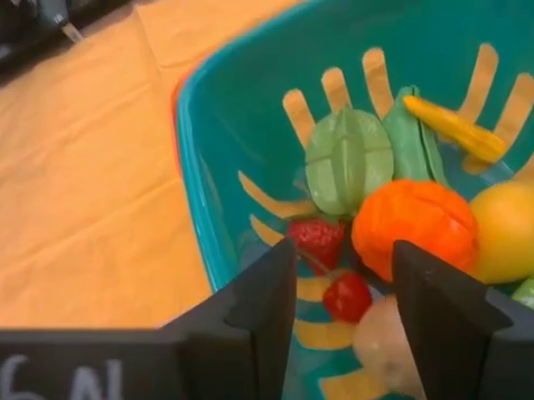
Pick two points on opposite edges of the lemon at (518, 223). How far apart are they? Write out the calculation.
Real size ≈ 4.4 cm
Opposite edges: (516, 180), (521, 278)
Apparent size = √((521 - 516)² + (278 - 180)²) = 98 px
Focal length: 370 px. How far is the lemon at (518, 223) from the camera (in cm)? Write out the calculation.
Depth = focal length × real size / apparent size = 370 × 4.4 / 98 = 16.6 cm
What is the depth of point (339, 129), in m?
0.21
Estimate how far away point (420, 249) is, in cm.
9.7
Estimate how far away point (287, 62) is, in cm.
19.6
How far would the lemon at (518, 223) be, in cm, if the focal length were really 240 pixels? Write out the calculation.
Depth = focal length × real size / apparent size = 240 × 4.4 / 98 = 10.8 cm
